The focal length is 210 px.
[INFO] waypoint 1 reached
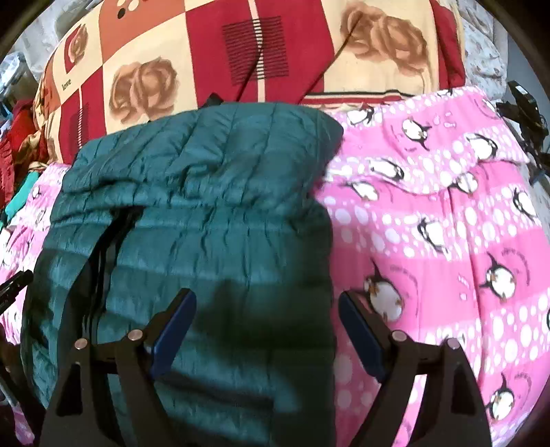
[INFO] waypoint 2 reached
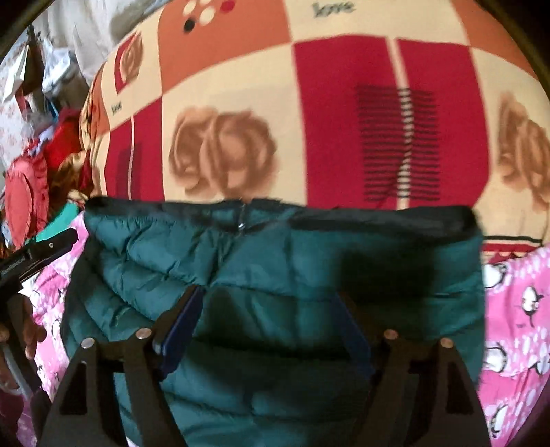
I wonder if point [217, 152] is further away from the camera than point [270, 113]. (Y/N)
Y
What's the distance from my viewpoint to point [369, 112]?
It's about 19.2 cm away.
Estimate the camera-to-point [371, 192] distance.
I'd say 22.3 cm.
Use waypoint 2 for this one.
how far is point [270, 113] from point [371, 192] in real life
They're about 16.1 cm apart.
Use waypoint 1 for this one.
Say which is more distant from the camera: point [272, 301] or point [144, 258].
It would be point [144, 258].
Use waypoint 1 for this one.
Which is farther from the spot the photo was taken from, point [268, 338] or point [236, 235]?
Point [236, 235], I'd say.
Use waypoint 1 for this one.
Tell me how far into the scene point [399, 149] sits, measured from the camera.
The camera is 24.3 cm from point [399, 149].
